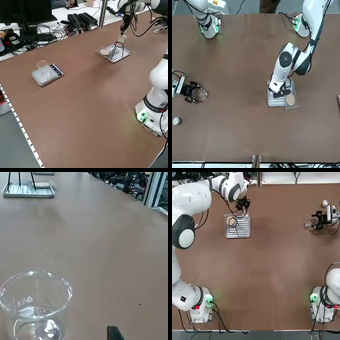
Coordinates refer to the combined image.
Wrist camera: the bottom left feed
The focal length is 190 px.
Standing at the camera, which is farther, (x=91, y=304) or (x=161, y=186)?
(x=161, y=186)

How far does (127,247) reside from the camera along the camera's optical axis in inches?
16.11

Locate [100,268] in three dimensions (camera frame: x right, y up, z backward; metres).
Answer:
(0.026, -0.022, -0.324)

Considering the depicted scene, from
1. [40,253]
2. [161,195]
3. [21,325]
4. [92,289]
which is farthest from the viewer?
[161,195]

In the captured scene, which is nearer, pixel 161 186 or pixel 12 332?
pixel 12 332

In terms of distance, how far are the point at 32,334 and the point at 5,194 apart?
640 mm

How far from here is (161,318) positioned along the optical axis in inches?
9.53

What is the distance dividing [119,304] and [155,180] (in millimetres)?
549

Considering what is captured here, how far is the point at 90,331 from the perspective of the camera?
0.208 metres

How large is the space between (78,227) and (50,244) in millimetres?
122

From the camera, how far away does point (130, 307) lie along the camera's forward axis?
9.84 inches

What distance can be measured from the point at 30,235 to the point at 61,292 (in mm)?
219

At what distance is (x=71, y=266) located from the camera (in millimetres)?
320

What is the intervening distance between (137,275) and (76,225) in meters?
0.229

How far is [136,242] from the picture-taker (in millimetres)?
441

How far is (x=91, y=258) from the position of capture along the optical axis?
35.1cm

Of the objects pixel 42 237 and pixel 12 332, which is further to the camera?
pixel 42 237

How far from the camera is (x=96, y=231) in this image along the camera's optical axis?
0.471 m

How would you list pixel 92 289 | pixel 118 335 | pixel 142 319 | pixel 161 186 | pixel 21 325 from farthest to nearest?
pixel 161 186 → pixel 92 289 → pixel 142 319 → pixel 21 325 → pixel 118 335

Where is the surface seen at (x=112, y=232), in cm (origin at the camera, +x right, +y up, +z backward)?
(7.0, 5.9, -47.9)

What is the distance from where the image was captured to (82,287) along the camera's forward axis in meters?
0.275

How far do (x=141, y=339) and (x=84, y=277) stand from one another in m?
0.121

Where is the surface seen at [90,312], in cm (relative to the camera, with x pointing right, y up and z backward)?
(0.8, -6.9, -23.4)
